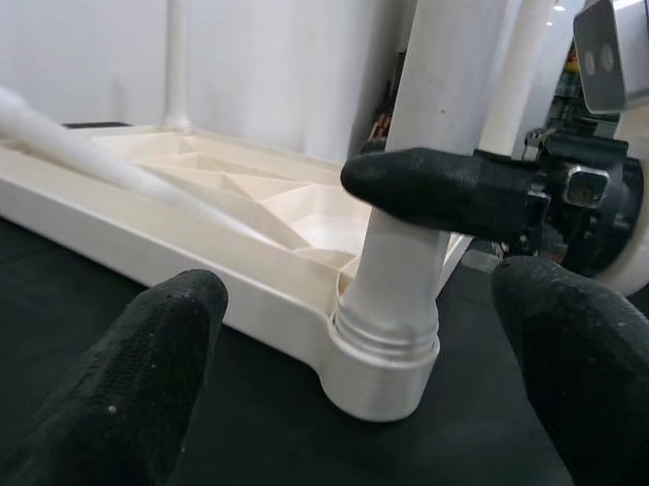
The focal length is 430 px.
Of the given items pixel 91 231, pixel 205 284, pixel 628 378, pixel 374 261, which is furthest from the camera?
pixel 91 231

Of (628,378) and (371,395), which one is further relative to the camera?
(371,395)

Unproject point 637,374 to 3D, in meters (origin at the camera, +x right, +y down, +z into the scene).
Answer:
(0.044, 0.019, 0.060)

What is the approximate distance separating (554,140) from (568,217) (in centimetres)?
3.3

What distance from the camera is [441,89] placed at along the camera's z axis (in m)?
0.158

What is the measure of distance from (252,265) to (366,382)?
8.3 cm

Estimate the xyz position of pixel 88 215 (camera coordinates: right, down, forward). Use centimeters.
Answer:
(-15.0, -1.7, 27.5)

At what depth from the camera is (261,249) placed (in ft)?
0.752

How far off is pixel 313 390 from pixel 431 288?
87 mm

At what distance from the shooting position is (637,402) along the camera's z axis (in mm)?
59

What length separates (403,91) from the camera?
0.170 metres

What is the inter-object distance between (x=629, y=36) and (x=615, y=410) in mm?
128

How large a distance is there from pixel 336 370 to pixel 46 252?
0.749ft

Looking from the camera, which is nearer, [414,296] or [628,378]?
[628,378]

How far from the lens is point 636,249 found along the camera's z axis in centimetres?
15.0

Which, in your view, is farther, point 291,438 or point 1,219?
point 1,219

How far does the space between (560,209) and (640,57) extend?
5.3 cm

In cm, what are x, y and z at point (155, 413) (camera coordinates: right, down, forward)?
(-2.6, 2.6, 6.6)

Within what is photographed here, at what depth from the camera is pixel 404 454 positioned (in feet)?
0.655

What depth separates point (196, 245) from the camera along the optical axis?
237mm

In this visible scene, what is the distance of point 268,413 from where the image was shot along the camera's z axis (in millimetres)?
210

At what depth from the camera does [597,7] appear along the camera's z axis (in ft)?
0.472

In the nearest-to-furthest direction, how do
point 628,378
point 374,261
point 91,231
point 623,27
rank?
1. point 628,378
2. point 623,27
3. point 374,261
4. point 91,231
